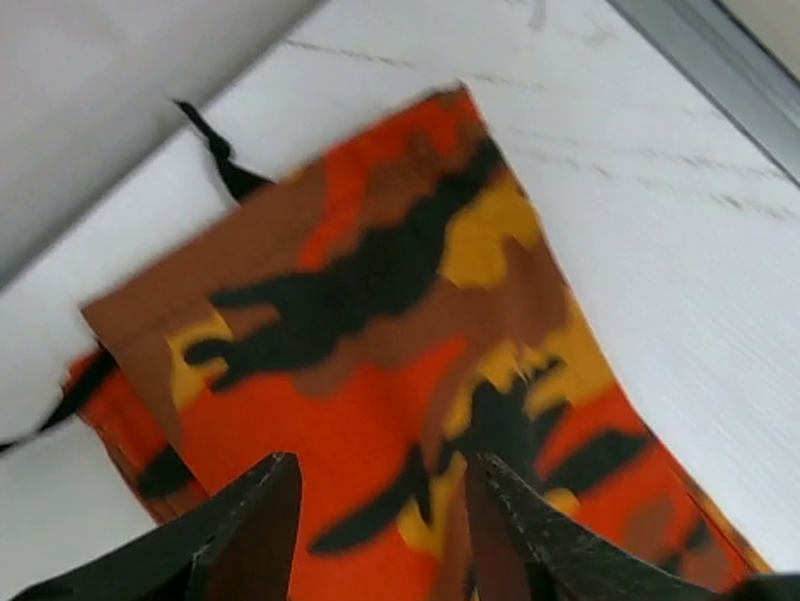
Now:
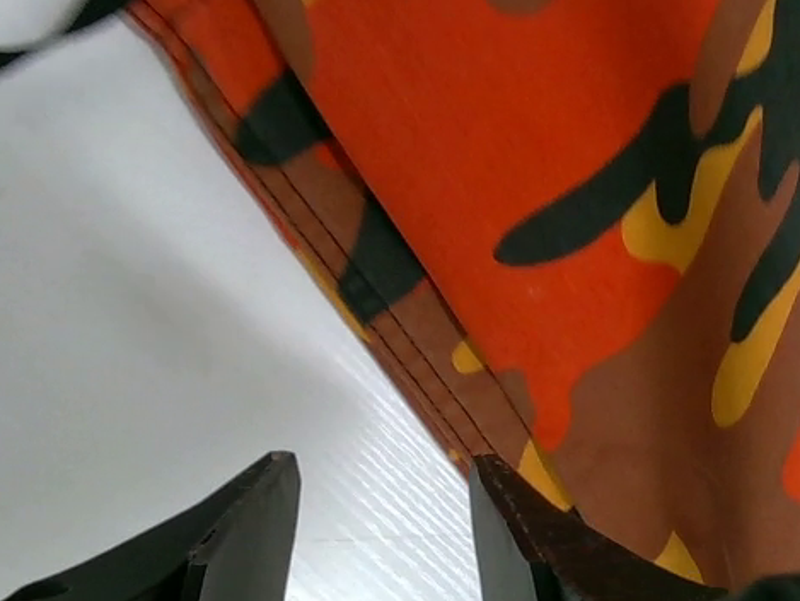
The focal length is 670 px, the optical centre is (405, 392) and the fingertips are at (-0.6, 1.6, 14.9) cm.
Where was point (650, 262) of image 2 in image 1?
[422, 552]
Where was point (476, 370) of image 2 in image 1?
out of view
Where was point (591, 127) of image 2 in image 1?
[368, 464]
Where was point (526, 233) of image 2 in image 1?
[327, 533]
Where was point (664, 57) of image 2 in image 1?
[406, 423]
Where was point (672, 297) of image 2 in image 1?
[437, 576]
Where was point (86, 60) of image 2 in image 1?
[49, 445]
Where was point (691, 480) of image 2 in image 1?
out of view
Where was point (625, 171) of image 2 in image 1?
[394, 490]
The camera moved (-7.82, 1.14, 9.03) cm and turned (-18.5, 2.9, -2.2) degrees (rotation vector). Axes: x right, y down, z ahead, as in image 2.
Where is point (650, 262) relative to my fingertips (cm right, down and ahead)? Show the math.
In image 1: (422, 552)
Lens distortion: small
With the camera's turn undone = (422, 552) rotated by (18.5, -2.9, 2.2) degrees = (386, 332)
Shift in x = 386 - 650 = -264 px
Pixels from centre = 386 - 405 = -19 px
Depth = (focal length × move right - pixels from centre × move ahead) / shift = (670 × (-7.82) - (-19) × 9.03) / (-264) = (-5239.4 - (-171.57)) / (-264) = -5067.83 / (-264) = 19.2 cm
Right of the camera = (x - centre x) × depth / focal length = (650 - 405) × 19.2 / 670 = 7.0 cm
Down from the camera = (y - centre y) × depth / focal length = (262 - 392) × 19.2 / 670 = -3.7 cm
Offset = (right, down, depth) - fingertips = (7.0, -3.7, 19.2) - (-0.6, 1.6, 14.9) = (7.6, -5.3, 4.3) cm
Is that point where the fingertips would close? no
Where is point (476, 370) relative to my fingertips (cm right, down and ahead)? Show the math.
In image 1: out of view, so can't triangulate
Estimated depth ≈ 19.2 cm
Right of the camera = (x - centre x) × depth / focal length = (476 - 405) × 19.2 / 670 = 2.0 cm
Down from the camera = (y - centre y) × depth / focal length = (370 - 392) × 19.2 / 670 = -0.6 cm
Offset = (right, down, depth) - fingertips = (2.0, -0.6, 19.2) - (-0.6, 1.6, 14.9) = (2.6, -2.2, 4.3) cm
Is that point where the fingertips would close? no
